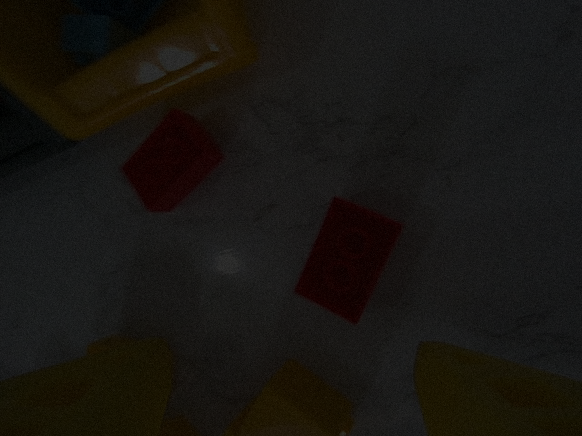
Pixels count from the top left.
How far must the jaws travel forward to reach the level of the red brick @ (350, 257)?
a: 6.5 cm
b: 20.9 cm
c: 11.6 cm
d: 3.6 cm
a: 6.5 cm
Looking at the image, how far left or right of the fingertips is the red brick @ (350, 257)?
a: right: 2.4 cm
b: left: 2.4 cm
a: right: 2.4 cm
